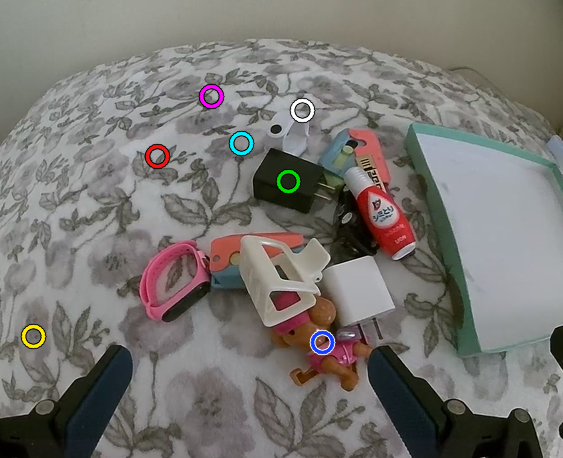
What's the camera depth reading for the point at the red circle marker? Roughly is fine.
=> 29cm
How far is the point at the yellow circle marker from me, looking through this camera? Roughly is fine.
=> 18cm
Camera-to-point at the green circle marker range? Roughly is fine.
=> 22cm
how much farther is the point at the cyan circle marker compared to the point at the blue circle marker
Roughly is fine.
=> 12cm
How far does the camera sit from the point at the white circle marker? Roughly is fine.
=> 31cm
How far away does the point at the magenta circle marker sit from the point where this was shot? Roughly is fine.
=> 35cm
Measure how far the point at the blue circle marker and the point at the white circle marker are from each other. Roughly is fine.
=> 26cm
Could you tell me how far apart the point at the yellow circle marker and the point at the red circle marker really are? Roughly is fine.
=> 24cm
